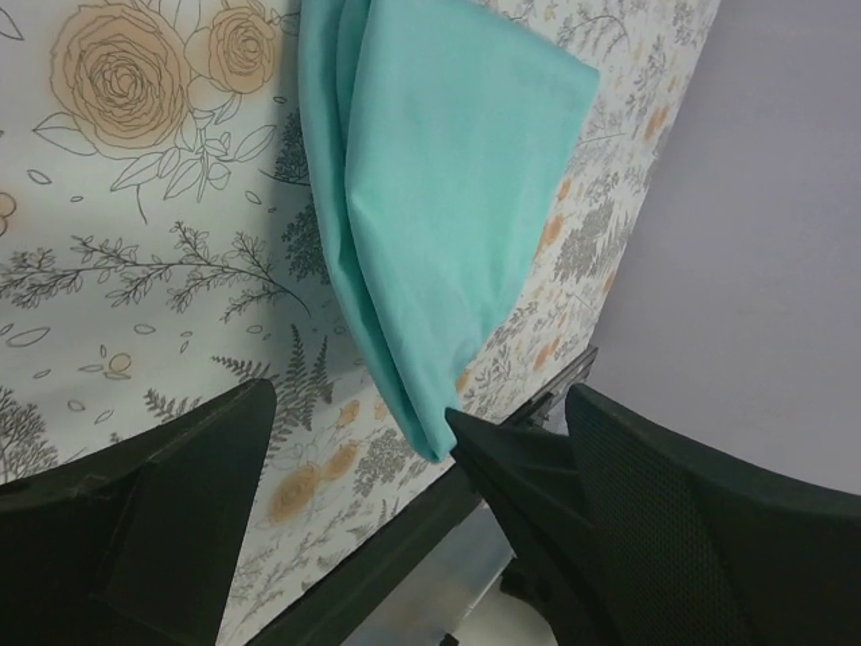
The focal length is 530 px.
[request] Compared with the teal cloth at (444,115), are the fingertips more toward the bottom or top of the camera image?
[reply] Bottom.
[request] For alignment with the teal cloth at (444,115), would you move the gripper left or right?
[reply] Right.
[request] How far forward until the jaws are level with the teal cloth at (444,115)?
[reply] Around 15.0cm.
